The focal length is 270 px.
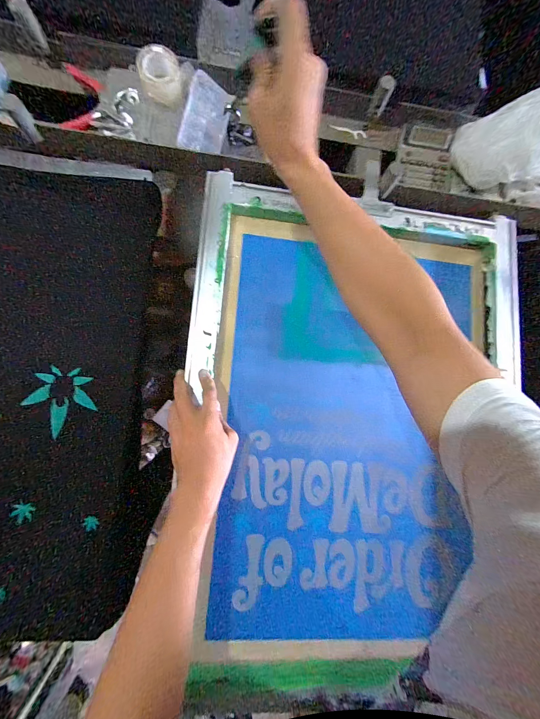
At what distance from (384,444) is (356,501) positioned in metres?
0.098

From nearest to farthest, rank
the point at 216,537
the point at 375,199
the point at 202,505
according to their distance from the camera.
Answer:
the point at 202,505 < the point at 216,537 < the point at 375,199

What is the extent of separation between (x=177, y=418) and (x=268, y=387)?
0.146m

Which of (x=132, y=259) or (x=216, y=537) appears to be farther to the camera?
(x=132, y=259)

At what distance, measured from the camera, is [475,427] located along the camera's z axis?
0.700ft

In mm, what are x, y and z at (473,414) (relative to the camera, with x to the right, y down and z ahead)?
(160, 44, 217)

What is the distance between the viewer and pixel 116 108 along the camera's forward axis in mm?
396

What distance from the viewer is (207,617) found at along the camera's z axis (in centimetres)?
37.5

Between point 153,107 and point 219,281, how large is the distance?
31.1 cm

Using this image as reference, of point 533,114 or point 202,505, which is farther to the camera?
point 533,114

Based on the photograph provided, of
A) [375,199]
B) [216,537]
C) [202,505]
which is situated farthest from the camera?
[375,199]

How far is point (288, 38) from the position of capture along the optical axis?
9.36 inches

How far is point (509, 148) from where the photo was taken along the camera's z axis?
43.8 cm

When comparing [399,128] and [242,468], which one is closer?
[242,468]

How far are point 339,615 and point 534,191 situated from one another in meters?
0.754

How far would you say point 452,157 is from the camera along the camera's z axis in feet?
1.594

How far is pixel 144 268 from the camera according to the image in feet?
1.611

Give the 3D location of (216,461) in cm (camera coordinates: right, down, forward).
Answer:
(-6.6, 12.5, 32.8)

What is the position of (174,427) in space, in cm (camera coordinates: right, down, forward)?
(-12.3, 8.7, 33.9)

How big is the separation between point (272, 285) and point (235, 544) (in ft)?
1.297

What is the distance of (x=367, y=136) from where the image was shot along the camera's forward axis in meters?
0.494

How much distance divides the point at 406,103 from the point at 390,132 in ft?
0.131

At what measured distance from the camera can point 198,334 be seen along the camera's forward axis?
1.273ft
